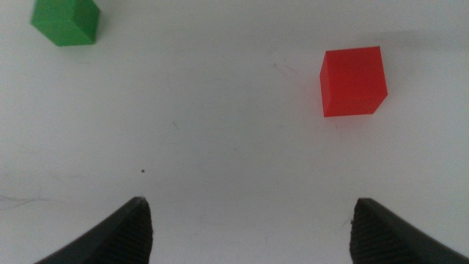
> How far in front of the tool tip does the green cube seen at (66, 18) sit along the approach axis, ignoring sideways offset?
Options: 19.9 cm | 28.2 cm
28.2 cm
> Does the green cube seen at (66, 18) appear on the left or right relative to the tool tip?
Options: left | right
left
